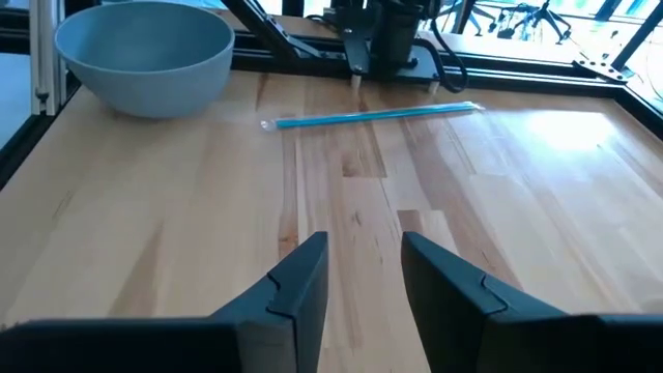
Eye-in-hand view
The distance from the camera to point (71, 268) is twenty-two centimetres.
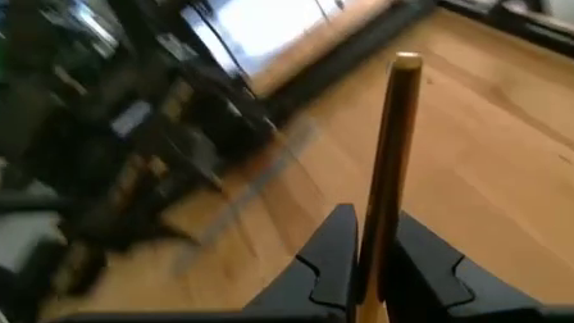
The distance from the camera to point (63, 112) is twenty-nine centimetres.
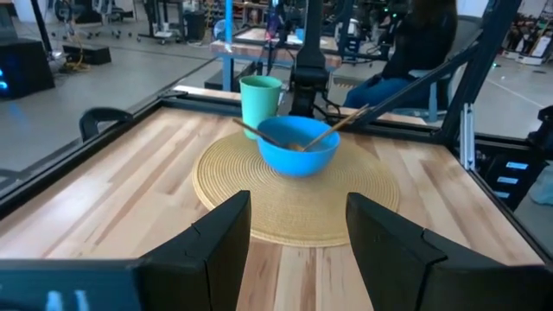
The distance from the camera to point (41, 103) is three hundred thirteen centimetres.
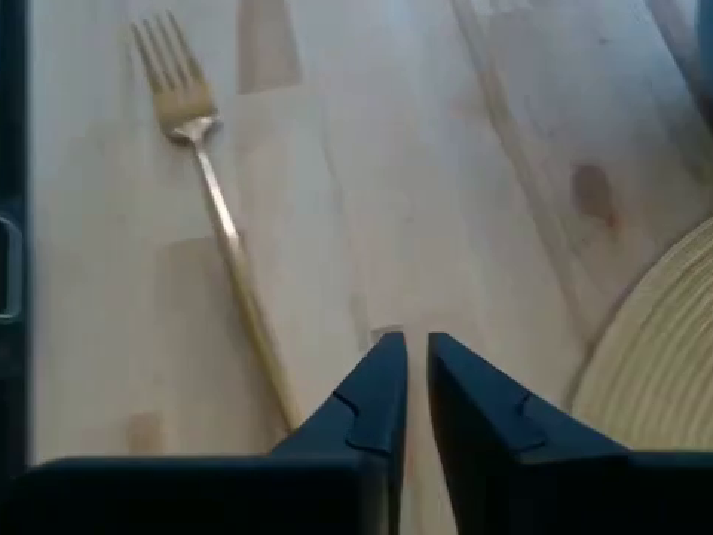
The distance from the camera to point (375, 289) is twenty centimetres.
